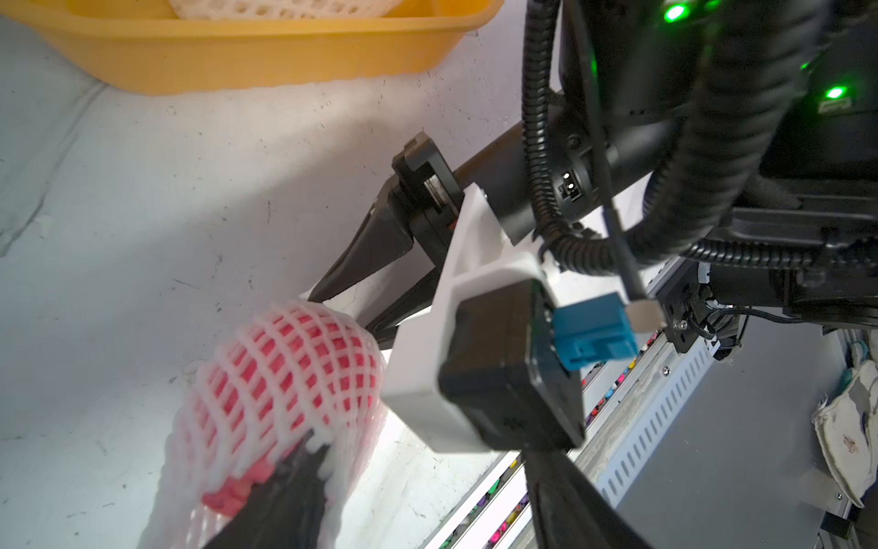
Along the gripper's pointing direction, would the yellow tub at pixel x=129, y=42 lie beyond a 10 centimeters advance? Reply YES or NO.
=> NO
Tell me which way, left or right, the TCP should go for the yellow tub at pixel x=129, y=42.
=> left
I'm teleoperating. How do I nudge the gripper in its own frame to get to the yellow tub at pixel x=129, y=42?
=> left: 11.0 centimeters, up: 10.7 centimeters, forward: 7.3 centimeters
